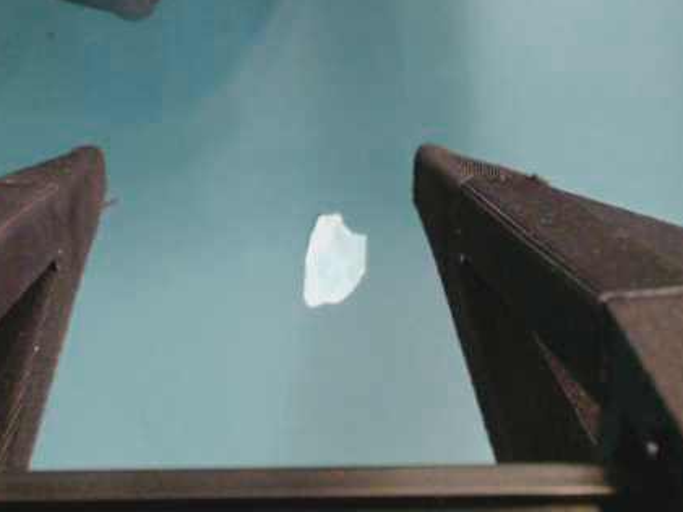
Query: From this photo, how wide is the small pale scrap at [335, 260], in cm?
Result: 1.2
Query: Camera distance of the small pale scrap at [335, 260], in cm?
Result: 20.3
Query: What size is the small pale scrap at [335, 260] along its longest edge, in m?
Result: 0.018
